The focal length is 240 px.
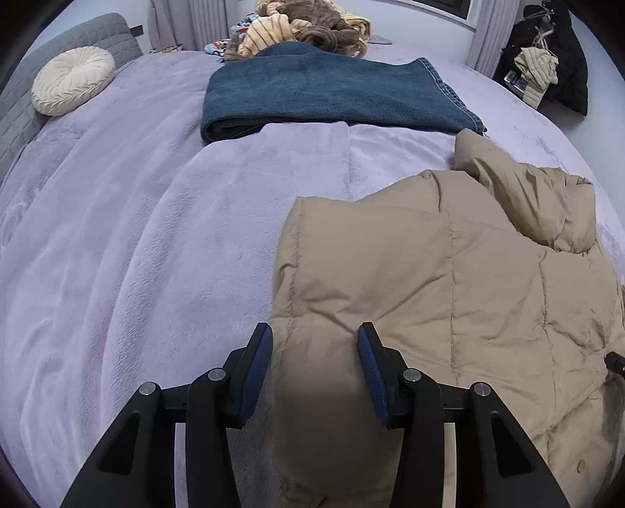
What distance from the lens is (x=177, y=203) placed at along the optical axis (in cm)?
17.3

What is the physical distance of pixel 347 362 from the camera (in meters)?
0.106

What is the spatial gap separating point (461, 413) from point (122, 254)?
0.770 feet

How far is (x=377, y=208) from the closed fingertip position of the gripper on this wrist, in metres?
0.085

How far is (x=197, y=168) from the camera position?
19.7cm

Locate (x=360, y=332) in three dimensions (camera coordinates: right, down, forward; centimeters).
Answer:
(2.2, 3.1, 10.8)

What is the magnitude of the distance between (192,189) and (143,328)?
0.401 feet

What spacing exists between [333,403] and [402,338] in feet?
0.158

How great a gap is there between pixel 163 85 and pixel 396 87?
0.445m

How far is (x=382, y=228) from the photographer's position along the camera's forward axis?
0.139 meters

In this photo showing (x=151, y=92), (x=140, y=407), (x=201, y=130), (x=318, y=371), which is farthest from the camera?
(x=151, y=92)

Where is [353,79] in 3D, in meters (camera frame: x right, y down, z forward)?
(0.063, -0.293, 0.294)

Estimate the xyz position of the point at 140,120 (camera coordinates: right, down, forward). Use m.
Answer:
(-0.272, -0.229, 0.252)

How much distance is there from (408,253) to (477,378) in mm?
85

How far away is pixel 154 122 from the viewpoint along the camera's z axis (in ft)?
0.806

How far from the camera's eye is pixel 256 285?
0.151 m

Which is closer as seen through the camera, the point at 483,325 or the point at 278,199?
the point at 483,325

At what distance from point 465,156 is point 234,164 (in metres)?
0.230

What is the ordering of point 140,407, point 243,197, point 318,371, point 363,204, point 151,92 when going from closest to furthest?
point 140,407
point 318,371
point 363,204
point 243,197
point 151,92

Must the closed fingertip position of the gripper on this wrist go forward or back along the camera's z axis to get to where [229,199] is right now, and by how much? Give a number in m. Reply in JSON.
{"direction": "forward", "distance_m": 0.053}

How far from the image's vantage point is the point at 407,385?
0.070m

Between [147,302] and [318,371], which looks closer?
[318,371]

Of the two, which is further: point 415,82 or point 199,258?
point 415,82

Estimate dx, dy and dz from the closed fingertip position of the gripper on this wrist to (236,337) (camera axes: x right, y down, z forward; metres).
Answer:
(-0.045, 0.007, 0.003)

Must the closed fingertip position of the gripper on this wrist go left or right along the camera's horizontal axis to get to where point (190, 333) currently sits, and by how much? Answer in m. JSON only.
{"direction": "left", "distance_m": 0.075}

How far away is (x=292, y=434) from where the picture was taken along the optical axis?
93 millimetres

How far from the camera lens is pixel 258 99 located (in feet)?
0.815
